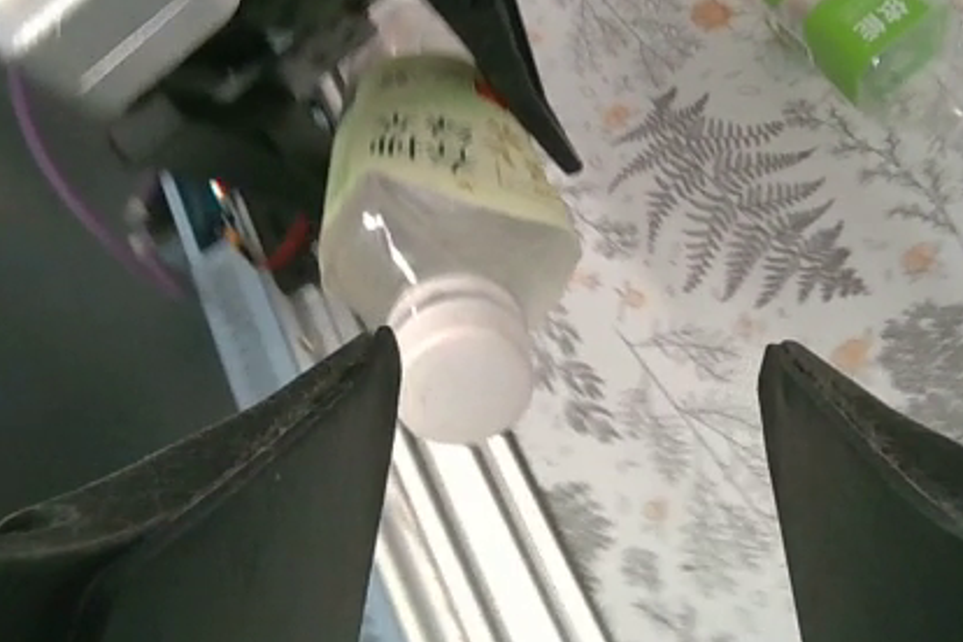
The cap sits 42mm from the gripper's fingertips.
